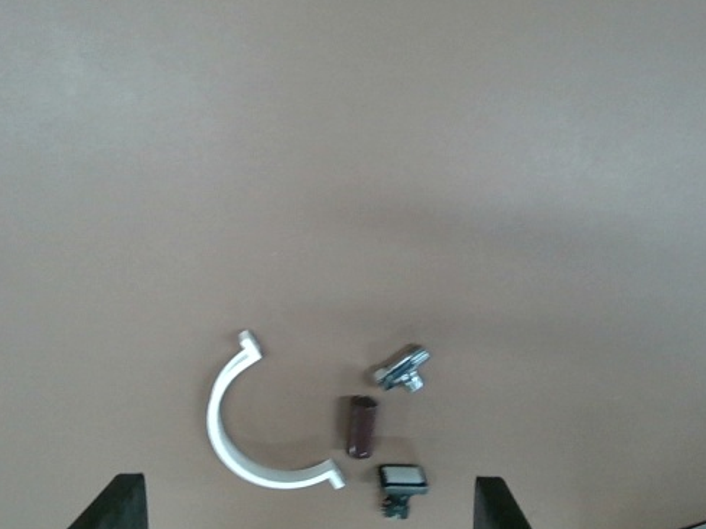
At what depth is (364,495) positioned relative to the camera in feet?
2.038

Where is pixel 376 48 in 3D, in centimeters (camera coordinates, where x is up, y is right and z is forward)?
(20.0, 2.1, 53.0)

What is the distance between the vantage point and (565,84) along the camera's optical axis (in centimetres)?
56.3

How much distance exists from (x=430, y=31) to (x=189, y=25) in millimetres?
219

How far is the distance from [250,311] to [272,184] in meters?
0.128

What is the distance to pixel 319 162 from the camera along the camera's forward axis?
0.543 metres

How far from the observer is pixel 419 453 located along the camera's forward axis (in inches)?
24.43

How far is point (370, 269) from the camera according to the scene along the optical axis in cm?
57.0

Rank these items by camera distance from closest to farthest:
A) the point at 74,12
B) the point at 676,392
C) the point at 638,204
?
the point at 74,12 → the point at 638,204 → the point at 676,392

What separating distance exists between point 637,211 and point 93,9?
564mm

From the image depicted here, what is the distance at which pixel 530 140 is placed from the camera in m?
0.569

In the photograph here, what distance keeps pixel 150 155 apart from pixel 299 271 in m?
0.176

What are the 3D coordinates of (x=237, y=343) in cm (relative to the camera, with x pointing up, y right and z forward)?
(-8.0, -11.8, 56.5)

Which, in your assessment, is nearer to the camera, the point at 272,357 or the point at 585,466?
the point at 272,357

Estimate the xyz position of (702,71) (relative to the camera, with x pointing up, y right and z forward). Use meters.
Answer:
(0.195, 0.355, 0.581)

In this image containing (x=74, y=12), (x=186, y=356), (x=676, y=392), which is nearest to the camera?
(x=74, y=12)

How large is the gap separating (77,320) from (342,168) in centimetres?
29.8

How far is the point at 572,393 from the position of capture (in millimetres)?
634

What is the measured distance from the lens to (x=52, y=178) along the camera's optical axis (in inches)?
20.09

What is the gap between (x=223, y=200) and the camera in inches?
21.11

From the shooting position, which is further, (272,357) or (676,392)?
(676,392)

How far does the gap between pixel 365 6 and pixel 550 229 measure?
286mm

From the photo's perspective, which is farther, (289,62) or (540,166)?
(540,166)
